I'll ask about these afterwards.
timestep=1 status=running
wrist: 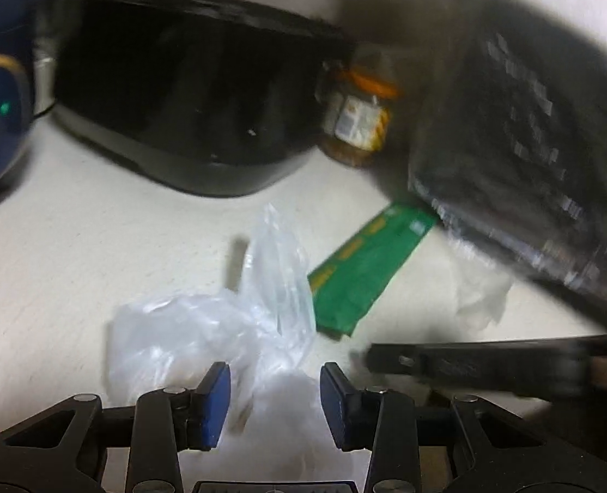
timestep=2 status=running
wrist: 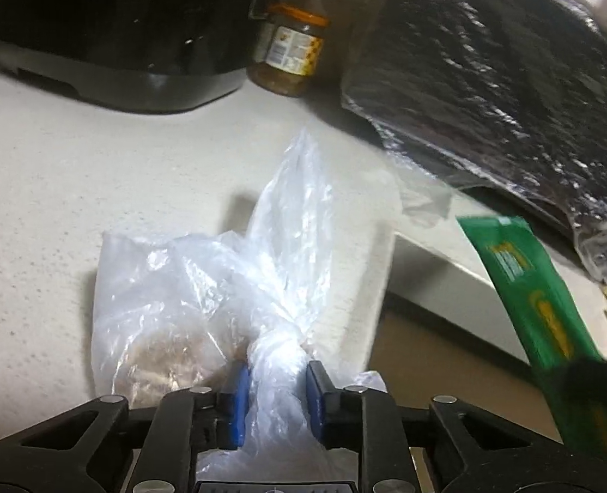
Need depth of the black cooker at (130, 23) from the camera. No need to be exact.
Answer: Maybe 28 centimeters.
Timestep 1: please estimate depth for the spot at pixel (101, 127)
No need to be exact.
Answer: The spot at pixel (101, 127) sits about 35 centimeters away.
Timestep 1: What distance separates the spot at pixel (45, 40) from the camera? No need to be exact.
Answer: It's 37 centimeters away.
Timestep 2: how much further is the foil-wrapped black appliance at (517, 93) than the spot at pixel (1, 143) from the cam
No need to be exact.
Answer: The foil-wrapped black appliance at (517, 93) sits 13 centimeters further back.
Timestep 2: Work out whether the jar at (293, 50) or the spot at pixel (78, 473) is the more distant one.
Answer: The jar at (293, 50), it's more distant.
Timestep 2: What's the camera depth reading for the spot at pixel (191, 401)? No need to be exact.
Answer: I'd estimate 9 centimeters.
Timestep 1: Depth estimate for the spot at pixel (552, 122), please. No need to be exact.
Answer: Depth: 34 centimeters.
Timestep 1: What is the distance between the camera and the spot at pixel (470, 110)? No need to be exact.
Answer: About 38 centimeters from the camera.
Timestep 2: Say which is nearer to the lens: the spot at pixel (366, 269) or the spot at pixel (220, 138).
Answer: The spot at pixel (366, 269) is closer to the camera.
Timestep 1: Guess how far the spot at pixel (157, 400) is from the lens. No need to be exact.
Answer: Its depth is about 9 centimeters.
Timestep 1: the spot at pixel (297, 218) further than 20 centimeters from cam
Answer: yes
